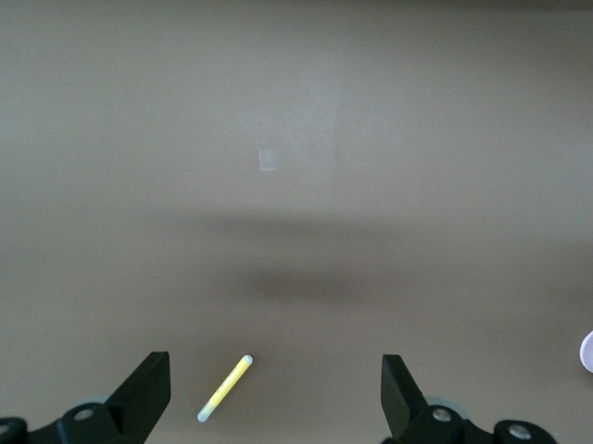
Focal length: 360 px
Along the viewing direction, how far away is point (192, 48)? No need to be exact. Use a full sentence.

Point (192, 48) appears at a camera distance of 0.47 metres.

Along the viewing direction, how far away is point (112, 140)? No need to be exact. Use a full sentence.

Point (112, 140) appears at a camera distance of 0.50 metres.

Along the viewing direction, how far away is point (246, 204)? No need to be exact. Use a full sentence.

Point (246, 204) appears at a camera distance of 0.51 metres.

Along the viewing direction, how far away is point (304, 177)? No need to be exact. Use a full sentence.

Point (304, 177) appears at a camera distance of 0.50 metres.

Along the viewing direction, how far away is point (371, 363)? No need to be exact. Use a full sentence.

Point (371, 363) appears at a camera distance of 0.55 metres.

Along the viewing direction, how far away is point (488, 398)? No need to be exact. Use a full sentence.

Point (488, 398) appears at a camera distance of 0.56 metres.

